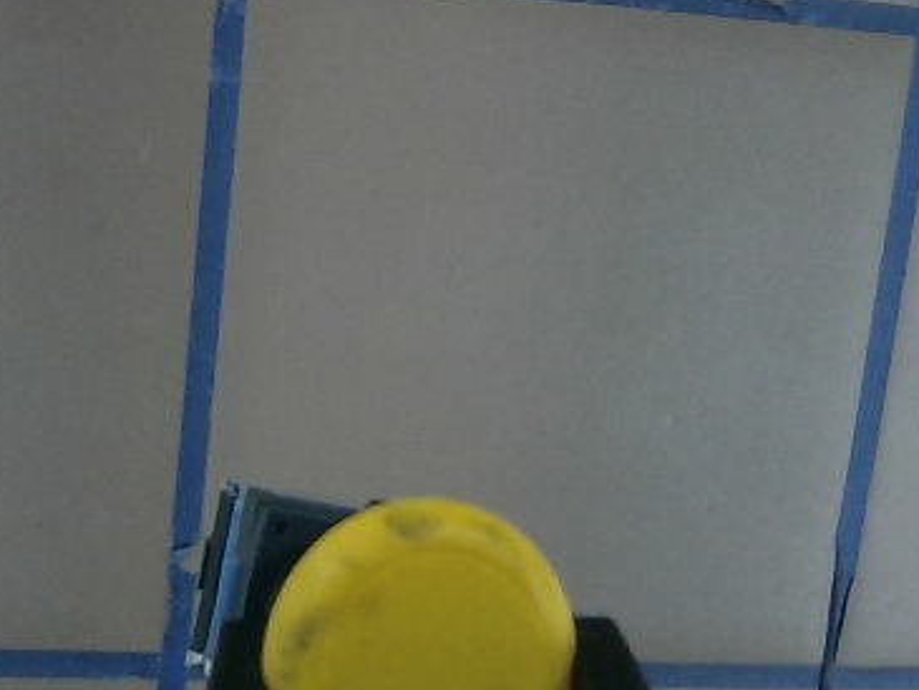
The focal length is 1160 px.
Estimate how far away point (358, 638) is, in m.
0.140
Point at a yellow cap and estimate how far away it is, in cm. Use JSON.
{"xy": [421, 635], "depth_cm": 14.0}
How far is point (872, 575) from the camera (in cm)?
43.6
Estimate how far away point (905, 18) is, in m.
0.404
